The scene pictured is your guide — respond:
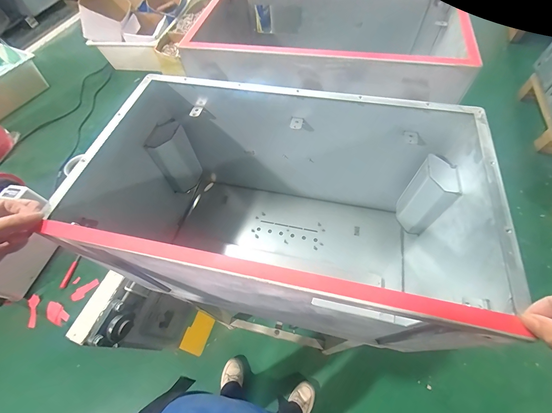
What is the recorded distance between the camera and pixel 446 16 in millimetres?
606

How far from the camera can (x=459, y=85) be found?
0.437m

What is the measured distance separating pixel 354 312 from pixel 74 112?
1098 mm

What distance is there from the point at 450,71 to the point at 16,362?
1037 mm

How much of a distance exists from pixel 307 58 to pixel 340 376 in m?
1.174

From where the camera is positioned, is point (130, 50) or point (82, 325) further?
point (130, 50)

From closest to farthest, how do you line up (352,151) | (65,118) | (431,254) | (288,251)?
(431,254) < (352,151) < (288,251) < (65,118)

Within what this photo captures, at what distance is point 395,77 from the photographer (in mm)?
457

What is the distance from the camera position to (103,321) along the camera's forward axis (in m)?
0.538

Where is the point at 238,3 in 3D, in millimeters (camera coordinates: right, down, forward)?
(-99, -534, 683)

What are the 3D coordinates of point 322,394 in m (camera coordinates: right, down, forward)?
(0.188, 0.764, 1.060)

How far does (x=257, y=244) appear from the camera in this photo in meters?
0.606

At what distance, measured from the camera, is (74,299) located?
567 mm

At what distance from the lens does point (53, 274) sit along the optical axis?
608 mm

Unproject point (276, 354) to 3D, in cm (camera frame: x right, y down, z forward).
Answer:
(0.4, 64.0, 112.5)

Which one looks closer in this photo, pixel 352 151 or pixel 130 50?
pixel 352 151

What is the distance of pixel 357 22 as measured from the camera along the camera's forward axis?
0.646m

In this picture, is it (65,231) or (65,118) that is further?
(65,118)

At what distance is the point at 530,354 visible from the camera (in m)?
1.019

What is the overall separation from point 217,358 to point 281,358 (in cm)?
27.7

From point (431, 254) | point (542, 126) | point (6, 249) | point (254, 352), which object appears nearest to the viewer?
point (6, 249)

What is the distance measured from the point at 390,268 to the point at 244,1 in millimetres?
750

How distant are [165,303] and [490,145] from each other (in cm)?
79.8
